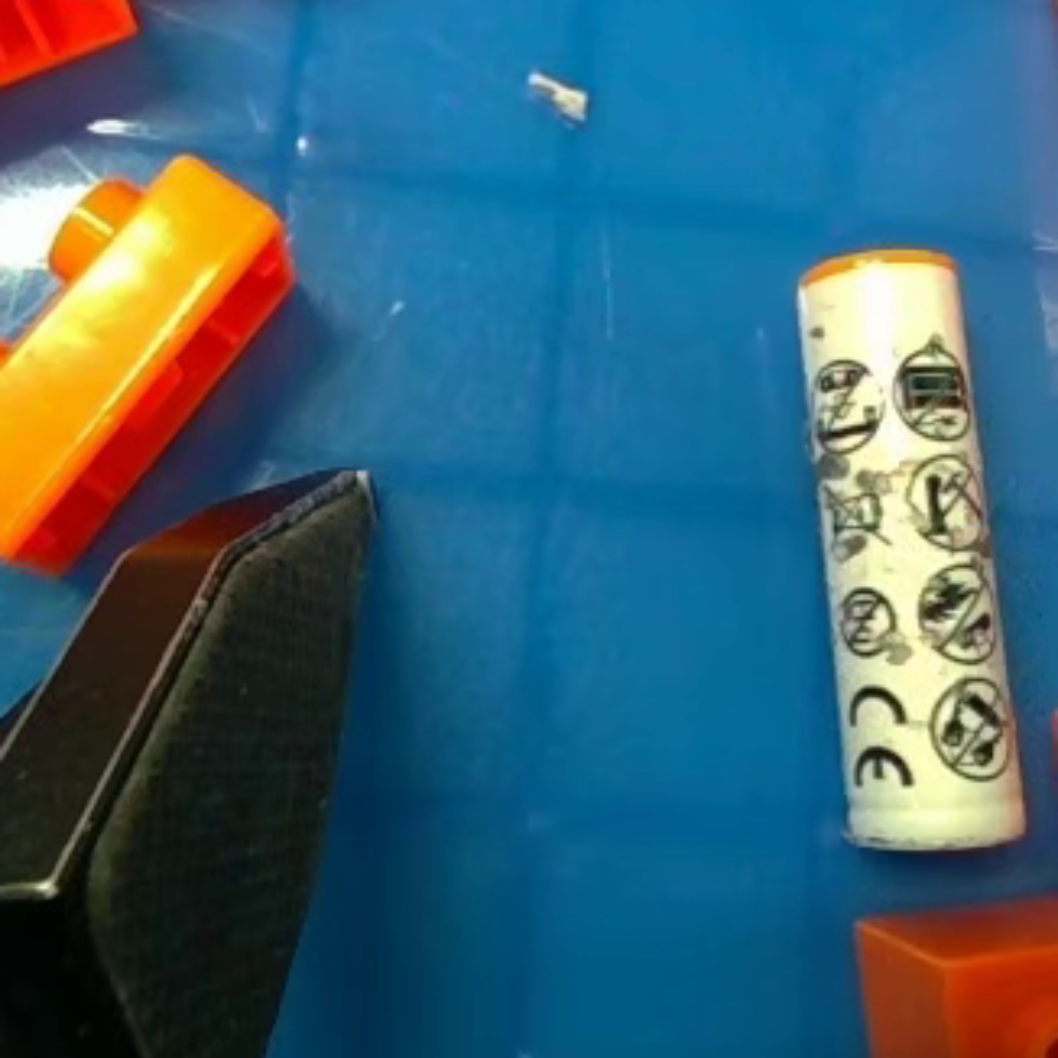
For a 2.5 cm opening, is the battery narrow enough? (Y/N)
Y.

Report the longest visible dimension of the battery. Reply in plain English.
My estimate is 4.9 cm.

